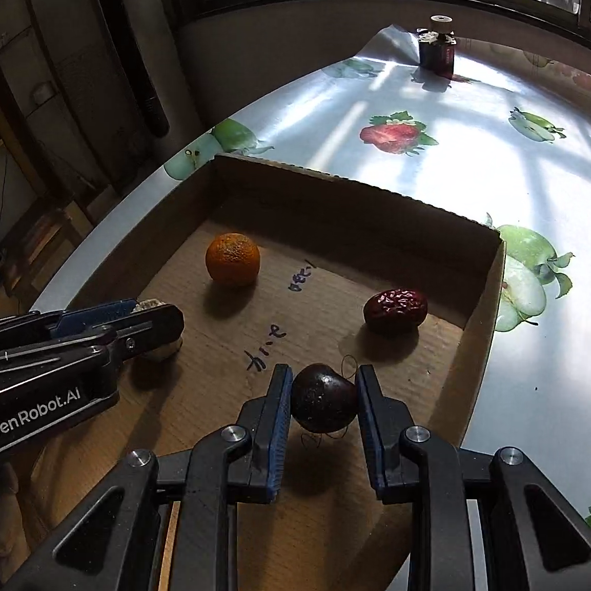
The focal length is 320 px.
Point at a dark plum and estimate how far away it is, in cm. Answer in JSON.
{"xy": [324, 398], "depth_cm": 10.3}
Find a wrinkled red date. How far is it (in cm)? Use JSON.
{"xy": [395, 310], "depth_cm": 14.3}
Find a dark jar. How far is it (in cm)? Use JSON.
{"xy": [438, 53], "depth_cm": 34.2}
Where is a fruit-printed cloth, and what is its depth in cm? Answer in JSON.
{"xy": [556, 348], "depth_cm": 13.8}
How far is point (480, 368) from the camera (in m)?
0.107
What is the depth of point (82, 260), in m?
0.188
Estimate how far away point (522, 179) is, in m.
0.215
